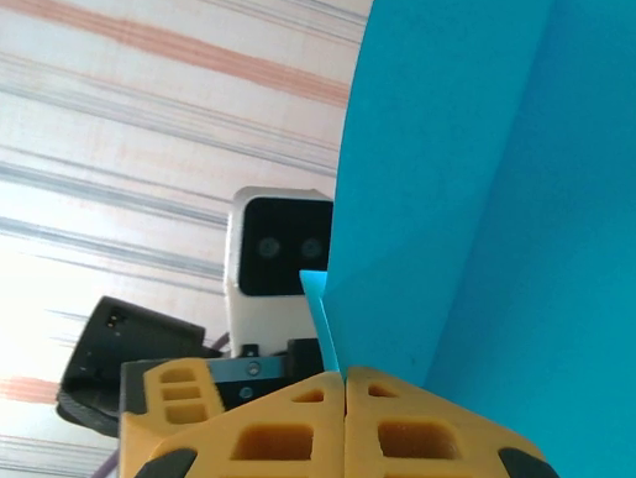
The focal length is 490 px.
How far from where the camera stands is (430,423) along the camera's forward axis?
72mm

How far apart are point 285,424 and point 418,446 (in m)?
0.020

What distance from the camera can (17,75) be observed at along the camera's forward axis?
0.645 metres

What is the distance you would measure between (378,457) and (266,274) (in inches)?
5.43

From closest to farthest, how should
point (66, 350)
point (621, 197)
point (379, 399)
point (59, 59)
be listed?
1. point (379, 399)
2. point (621, 197)
3. point (59, 59)
4. point (66, 350)

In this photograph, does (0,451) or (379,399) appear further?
(0,451)

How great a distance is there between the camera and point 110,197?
68.6cm

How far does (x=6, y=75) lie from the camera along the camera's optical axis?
644 mm

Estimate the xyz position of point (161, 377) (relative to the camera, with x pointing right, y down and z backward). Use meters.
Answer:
(-0.047, 0.041, -0.151)

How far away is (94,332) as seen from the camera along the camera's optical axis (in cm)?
24.5

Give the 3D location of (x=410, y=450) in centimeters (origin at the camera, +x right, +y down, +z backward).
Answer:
(1.4, 3.2, -7.4)

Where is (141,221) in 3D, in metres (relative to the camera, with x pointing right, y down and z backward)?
(-0.247, -0.025, -0.697)

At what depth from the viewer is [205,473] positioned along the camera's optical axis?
61mm

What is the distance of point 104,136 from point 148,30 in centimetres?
15.6

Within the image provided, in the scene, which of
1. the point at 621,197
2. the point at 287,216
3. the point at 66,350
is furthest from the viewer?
the point at 66,350

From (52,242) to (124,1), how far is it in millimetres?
340

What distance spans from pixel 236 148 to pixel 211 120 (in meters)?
0.052

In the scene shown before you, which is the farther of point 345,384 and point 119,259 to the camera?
point 119,259

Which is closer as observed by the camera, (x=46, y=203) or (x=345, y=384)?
(x=345, y=384)

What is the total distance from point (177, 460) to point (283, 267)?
5.34 inches

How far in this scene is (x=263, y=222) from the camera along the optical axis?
19.3 centimetres

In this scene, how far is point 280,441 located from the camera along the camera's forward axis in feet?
0.246

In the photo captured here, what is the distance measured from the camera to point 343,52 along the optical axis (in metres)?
0.687
